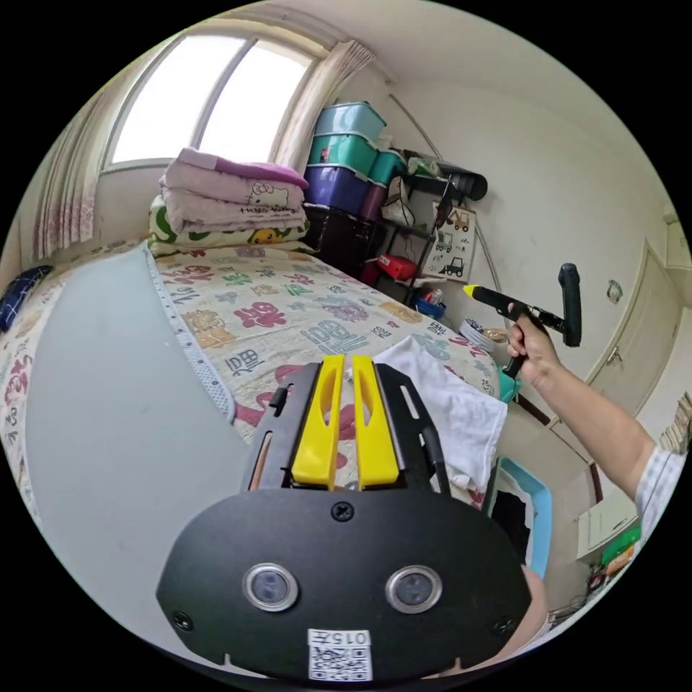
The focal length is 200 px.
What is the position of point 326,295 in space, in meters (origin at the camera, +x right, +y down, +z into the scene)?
(-0.139, -0.378, 1.293)

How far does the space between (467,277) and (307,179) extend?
2723mm

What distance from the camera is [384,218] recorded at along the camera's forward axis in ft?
8.54

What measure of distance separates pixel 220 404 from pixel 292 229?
2.00m

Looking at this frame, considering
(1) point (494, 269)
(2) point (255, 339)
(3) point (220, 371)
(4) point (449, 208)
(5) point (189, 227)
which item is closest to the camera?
(3) point (220, 371)

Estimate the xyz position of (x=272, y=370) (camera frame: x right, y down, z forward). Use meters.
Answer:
(-0.258, 0.057, 0.672)

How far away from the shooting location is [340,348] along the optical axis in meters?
0.89

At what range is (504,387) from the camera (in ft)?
7.55

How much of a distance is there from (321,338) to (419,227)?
2.77m

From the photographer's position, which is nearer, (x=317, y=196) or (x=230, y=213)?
(x=230, y=213)

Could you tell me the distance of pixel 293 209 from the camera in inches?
65.79

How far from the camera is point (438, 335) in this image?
4.502ft

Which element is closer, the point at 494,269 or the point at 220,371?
the point at 220,371

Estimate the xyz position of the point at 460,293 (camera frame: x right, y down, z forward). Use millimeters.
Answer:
(1728, -916, 2751)

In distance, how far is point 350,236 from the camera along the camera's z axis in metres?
2.61

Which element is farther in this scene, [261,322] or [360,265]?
[360,265]

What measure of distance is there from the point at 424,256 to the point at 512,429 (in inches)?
107.57

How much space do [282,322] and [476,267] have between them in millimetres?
3014

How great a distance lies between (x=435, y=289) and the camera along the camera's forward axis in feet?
9.21

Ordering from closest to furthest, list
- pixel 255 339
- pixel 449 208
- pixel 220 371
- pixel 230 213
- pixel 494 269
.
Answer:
1. pixel 220 371
2. pixel 255 339
3. pixel 230 213
4. pixel 449 208
5. pixel 494 269

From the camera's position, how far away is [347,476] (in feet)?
1.55

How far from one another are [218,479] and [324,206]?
2.75 meters

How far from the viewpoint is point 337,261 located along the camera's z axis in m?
2.68
